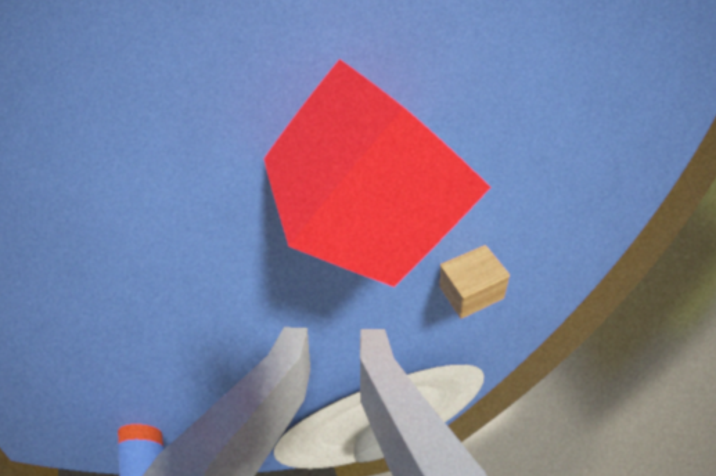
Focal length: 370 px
Along the approach axis only, how far from the fingertips to the bottle? In metres, please.
0.049

Is the block located at (474,281) right of the gripper or left of it?
right

Is the separation between the block located at (366,180) and the tool tip below 0.2 m?
Yes

how much the gripper must go left-right, up-down and front-back for touching point (187,80)? In metres, please. Positive means right and down and forward.
[-0.054, -0.099, 0.016]

Looking at this frame, how far are the fingertips from the plate located at (349,424)? In metres, please.
0.287

Forward gap along the gripper's axis between gripper tips and point (629,53)? In metres, please.
0.092

